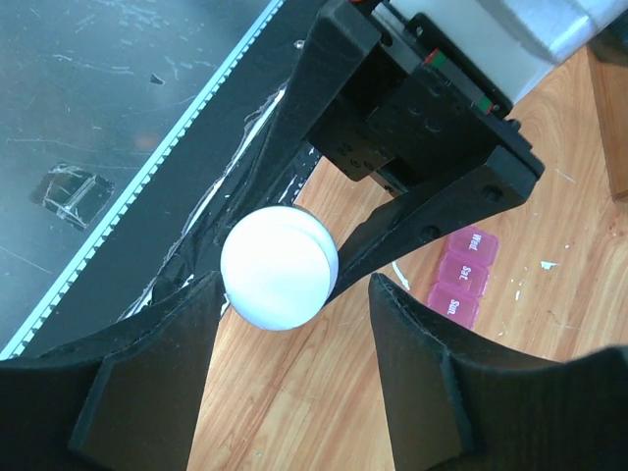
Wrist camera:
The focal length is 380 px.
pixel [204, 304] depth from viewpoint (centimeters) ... 13
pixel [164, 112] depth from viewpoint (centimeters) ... 35
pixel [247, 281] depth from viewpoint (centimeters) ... 14
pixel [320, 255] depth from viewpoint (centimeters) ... 14
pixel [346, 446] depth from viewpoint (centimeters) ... 29
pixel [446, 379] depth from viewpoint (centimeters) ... 6
